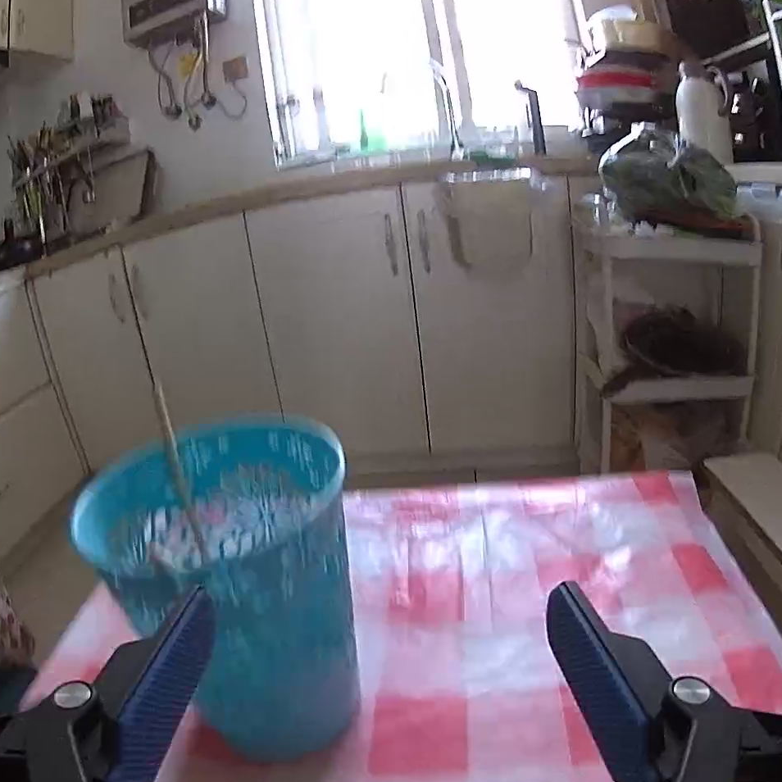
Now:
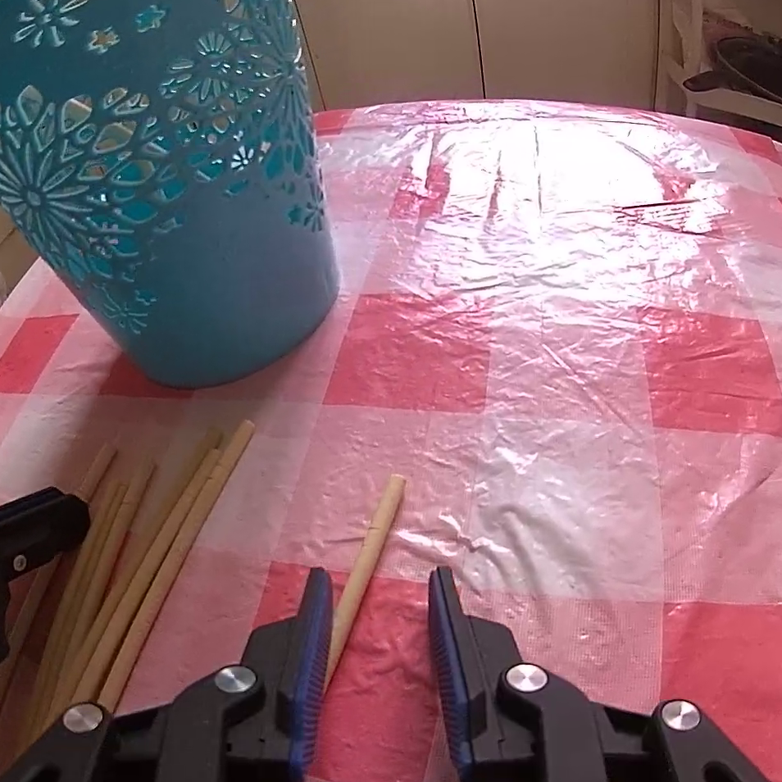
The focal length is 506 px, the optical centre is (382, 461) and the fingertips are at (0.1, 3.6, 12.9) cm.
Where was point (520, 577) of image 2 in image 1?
out of view
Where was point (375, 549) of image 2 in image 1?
out of view
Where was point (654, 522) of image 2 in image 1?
out of view
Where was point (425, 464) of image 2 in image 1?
out of view
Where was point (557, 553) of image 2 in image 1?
out of view
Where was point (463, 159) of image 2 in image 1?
[433, 564]
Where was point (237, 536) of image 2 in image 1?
out of view
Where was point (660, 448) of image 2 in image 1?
[576, 777]
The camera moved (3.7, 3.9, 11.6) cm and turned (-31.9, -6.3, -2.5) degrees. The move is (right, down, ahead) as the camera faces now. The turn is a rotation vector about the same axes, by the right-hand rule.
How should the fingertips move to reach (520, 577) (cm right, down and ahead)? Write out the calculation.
In image 1: out of view, so can't triangulate
Depth ≈ 12.8 cm
Right of the camera ≈ 3.7 cm
Down from the camera ≈ 3.1 cm
Offset = (right, down, depth) - fingertips = (3.7, 3.1, 12.8) - (0.1, 3.6, 12.9) = (3.6, -0.5, -0.1) cm
Is that point where the fingertips would close? maybe
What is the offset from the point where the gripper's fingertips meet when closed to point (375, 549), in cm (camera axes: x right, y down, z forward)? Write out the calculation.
In image 1: out of view, so can't triangulate
Depth ≈ 14.0 cm
Right of the camera = (x - centre x) × depth / focal length = (375 - 382) × 14.0 / 506 = -0.2 cm
Down from the camera = (y - centre y) × depth / focal length = (549 - 461) × 14.0 / 506 = 2.4 cm
Offset = (right, down, depth) - fingertips = (-0.2, 2.4, 14.0) - (0.1, 3.6, 12.9) = (-0.3, -1.2, 1.1) cm
Is that point where the fingertips would close? maybe
